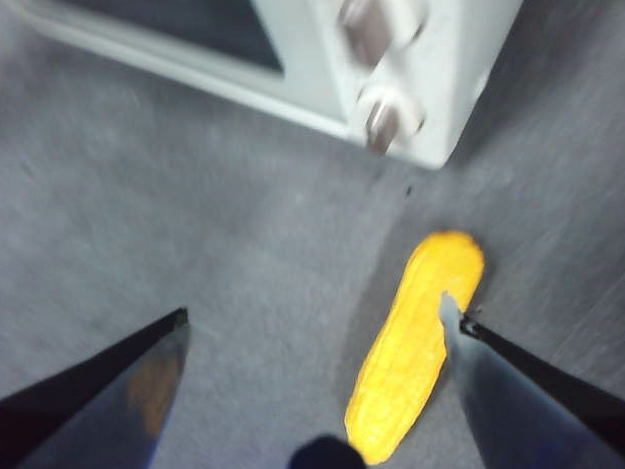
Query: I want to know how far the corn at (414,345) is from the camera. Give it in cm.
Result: Around 24 centimetres
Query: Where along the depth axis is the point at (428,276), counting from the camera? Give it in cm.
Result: Around 25 centimetres
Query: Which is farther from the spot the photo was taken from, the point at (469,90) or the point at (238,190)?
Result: The point at (238,190)
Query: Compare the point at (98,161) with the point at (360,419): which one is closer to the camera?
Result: The point at (360,419)
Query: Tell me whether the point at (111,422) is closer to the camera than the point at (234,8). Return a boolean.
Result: True
